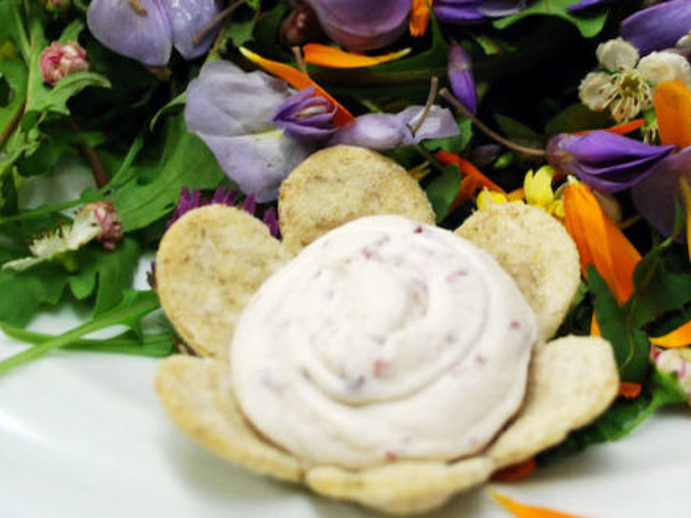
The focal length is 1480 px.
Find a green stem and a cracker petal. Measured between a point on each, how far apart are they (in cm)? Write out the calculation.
Green stem: at (62, 341), depth ≈ 19.9 cm
Cracker petal: at (401, 484), depth ≈ 16.9 cm
Difference in the image plane ≈ 4.9 cm
Depth difference = 19.9 - 16.9 = 3.0 cm
Total distance = √(difference in the image plane² + depth difference²) = √(4.9² + 3.0²) = 5.7 cm
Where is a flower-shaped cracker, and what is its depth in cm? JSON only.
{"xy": [307, 214], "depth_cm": 20.7}
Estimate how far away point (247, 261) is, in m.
0.201
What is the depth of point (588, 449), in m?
0.197
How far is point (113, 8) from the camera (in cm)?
22.4
